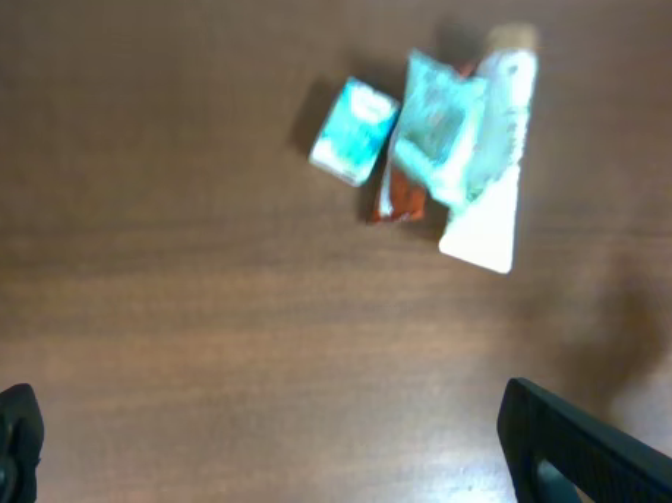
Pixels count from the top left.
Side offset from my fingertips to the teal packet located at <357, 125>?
7.2 centimetres right
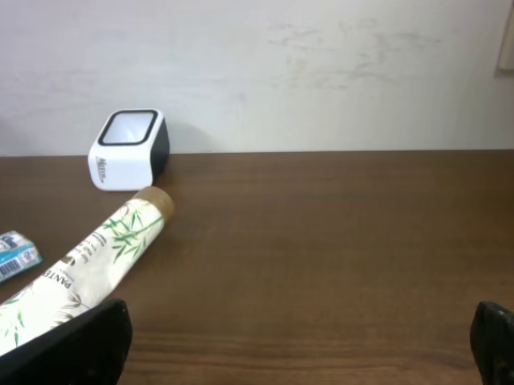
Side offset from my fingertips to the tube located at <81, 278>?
18.9 centimetres left
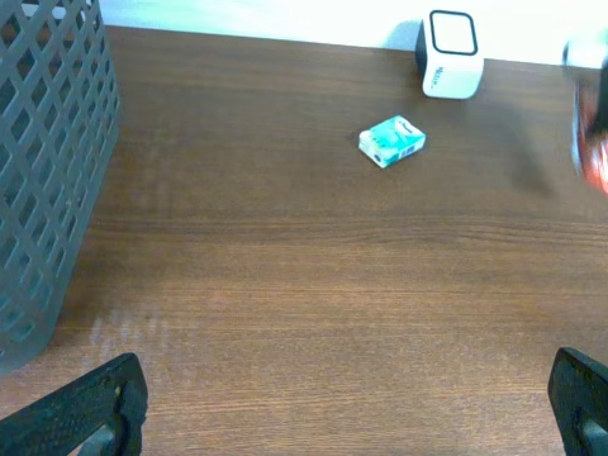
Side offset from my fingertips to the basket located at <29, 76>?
21.9 centimetres left
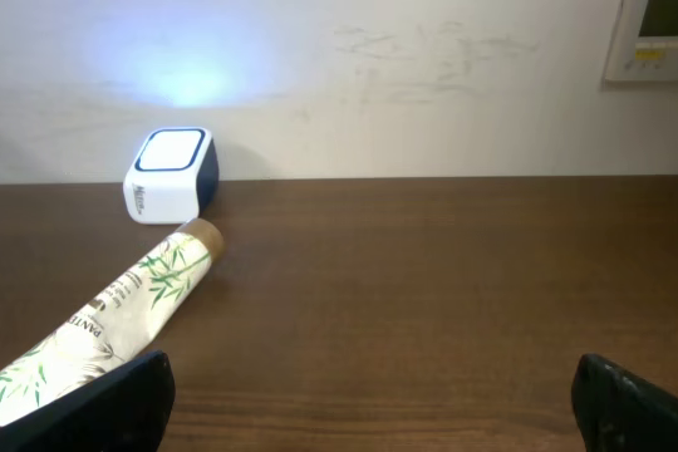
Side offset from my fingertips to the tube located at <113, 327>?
19.0 centimetres left
